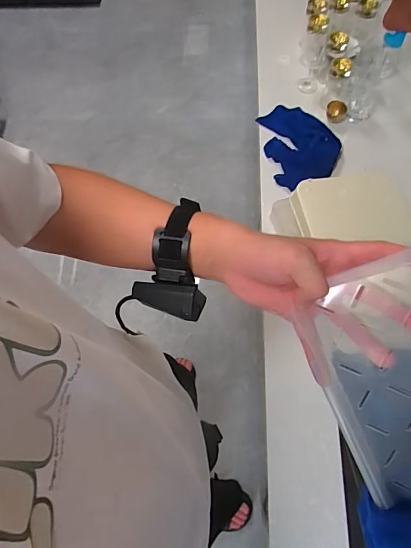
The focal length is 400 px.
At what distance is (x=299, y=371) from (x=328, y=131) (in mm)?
481

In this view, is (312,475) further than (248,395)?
No

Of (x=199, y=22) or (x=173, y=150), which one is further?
(x=199, y=22)

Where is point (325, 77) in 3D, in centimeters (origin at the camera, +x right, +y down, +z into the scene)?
(26.2, -43.0, 85.2)

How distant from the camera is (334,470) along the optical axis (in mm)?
623

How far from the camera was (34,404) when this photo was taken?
248 mm

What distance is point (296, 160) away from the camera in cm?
80.1

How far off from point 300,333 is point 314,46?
803 millimetres

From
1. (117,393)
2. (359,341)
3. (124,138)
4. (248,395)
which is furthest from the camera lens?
(124,138)

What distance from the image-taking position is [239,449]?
1.341 meters

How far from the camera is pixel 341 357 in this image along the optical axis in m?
0.392

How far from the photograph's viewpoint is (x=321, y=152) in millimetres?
787

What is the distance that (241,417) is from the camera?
4.497ft

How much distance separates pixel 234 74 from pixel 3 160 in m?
1.733

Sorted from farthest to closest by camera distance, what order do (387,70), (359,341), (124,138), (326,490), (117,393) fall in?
1. (124,138)
2. (387,70)
3. (326,490)
4. (359,341)
5. (117,393)

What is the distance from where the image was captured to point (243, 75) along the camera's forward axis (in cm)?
179.9

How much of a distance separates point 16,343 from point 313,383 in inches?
21.24

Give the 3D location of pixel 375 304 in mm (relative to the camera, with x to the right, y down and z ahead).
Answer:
(159, 28, 369)

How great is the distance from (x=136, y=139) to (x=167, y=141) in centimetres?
14.0

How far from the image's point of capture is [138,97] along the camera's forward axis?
69.35 inches

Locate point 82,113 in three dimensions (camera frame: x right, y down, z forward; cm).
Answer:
(-57.2, -75.1, 186.8)

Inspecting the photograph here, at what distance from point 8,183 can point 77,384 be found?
0.165 meters

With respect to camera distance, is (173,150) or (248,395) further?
(173,150)
